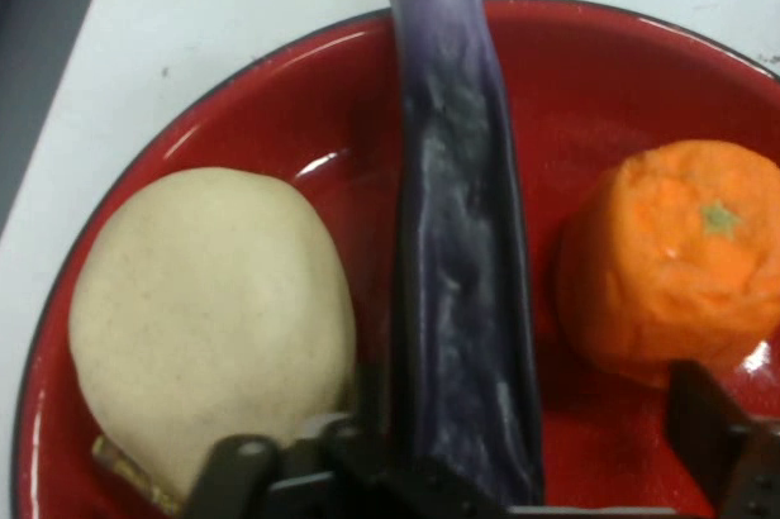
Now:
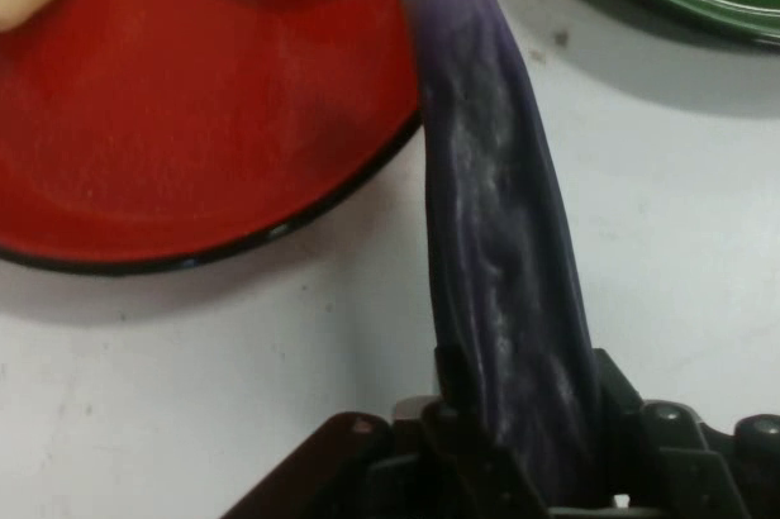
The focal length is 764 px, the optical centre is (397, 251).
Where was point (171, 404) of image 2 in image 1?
out of view
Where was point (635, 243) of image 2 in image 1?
out of view
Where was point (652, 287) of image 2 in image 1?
out of view
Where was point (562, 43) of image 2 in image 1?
out of view
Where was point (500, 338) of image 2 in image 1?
moved
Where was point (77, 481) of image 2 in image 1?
out of view
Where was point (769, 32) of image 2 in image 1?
out of view
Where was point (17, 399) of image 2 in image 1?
out of view
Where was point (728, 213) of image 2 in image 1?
out of view
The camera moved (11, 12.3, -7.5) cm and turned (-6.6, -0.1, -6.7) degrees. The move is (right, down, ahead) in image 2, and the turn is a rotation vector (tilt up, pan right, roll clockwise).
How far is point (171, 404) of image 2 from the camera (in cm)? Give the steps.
Same point in image 1: out of view, so can't triangulate
Depth by eye ≈ 26.2 cm
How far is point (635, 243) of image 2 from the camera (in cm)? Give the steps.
Same point in image 1: out of view, so can't triangulate
Depth by eye ≈ 26.6 cm
